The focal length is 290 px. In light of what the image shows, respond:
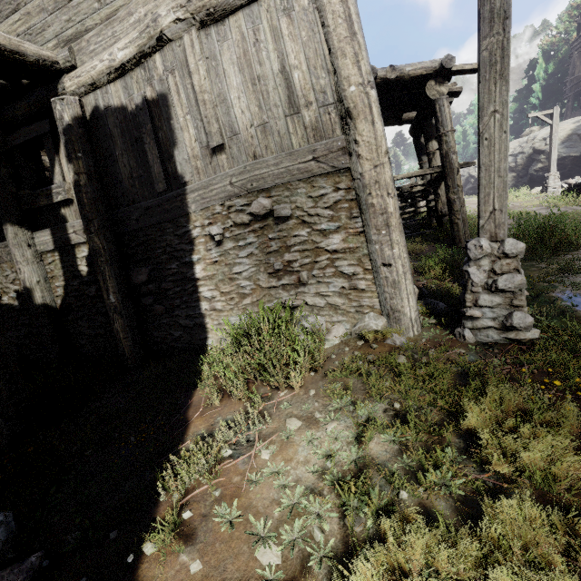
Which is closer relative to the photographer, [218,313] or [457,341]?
[457,341]

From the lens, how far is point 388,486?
2.13 m

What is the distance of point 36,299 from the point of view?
19.7 ft

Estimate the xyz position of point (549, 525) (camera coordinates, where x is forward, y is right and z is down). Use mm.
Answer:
(1682, 1500, 1358)

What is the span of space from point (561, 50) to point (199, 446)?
4818 centimetres

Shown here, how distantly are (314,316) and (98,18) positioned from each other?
239 inches

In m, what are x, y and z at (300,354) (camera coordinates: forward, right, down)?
(3.47, 0.12, 0.76)

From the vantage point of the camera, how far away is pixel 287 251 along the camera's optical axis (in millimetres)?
4516

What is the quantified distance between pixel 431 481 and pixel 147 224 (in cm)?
532

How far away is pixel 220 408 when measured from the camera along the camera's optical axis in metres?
3.43

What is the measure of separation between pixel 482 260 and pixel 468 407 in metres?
1.93

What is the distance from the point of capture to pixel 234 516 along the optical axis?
6.91 ft

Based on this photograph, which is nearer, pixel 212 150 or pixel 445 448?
pixel 445 448

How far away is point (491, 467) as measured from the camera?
202 cm

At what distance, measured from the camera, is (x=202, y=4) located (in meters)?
4.06

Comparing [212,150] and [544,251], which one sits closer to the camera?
[212,150]

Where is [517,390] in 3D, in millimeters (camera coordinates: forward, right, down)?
(2752, 2154, 950)

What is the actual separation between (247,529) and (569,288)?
555 cm

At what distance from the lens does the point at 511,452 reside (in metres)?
2.00

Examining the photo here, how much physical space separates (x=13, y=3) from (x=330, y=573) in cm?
912

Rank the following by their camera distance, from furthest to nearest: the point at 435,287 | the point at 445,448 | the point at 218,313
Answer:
the point at 435,287
the point at 218,313
the point at 445,448

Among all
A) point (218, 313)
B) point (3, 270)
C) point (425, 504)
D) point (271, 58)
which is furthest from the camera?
point (3, 270)

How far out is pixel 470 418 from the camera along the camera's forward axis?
235 centimetres
